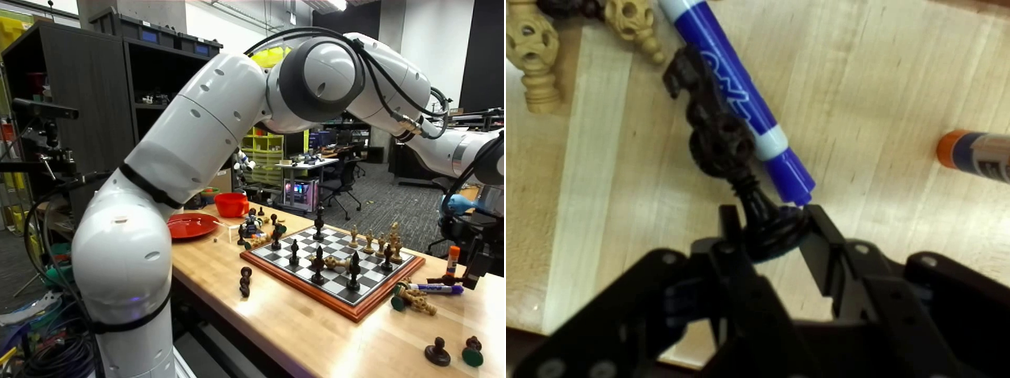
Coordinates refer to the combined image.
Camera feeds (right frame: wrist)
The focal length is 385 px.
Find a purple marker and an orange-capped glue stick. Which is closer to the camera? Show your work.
Purple marker: at (753, 102), depth ≈ 17.2 cm
Orange-capped glue stick: at (997, 158), depth ≈ 15.1 cm
Comparison: 15.1 < 17.2
Closer: orange-capped glue stick
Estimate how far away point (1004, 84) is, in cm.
18.6
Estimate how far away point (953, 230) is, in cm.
20.1
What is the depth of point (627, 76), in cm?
19.1
